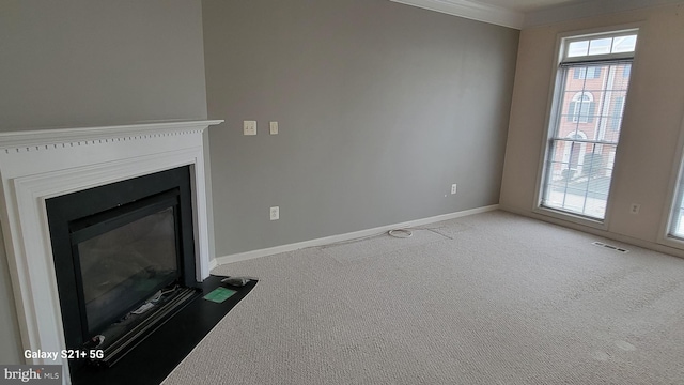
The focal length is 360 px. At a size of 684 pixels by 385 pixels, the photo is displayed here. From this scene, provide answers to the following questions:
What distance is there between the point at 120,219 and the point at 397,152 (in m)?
2.70

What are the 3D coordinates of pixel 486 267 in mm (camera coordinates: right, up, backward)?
(1269, -660, -3133)

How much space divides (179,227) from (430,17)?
10.3ft

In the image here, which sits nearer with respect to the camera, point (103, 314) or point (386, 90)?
point (103, 314)

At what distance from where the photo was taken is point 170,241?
243 cm

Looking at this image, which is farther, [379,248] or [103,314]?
[379,248]

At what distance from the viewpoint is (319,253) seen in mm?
3334

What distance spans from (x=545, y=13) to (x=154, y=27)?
13.9 feet

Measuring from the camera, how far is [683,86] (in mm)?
3318

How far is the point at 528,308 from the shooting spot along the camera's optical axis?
2488 mm

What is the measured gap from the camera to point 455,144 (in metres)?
4.34

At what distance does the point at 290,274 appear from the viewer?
9.53 ft

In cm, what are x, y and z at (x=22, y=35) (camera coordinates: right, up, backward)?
(-126, 62, -141)

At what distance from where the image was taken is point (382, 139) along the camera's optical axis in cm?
372

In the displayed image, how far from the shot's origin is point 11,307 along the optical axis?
1.44m

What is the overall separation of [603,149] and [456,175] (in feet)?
5.14

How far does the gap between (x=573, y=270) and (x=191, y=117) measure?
11.0ft

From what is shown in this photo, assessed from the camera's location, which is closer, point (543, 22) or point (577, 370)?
point (577, 370)

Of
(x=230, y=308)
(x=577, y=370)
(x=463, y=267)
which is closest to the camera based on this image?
(x=577, y=370)

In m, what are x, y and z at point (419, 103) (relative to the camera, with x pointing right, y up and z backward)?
(0.84, 0.97, -3.89)

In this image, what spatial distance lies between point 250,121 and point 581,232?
3.86 meters

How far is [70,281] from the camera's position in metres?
1.68

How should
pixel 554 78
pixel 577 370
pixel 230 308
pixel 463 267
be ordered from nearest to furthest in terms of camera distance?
1. pixel 577 370
2. pixel 230 308
3. pixel 463 267
4. pixel 554 78
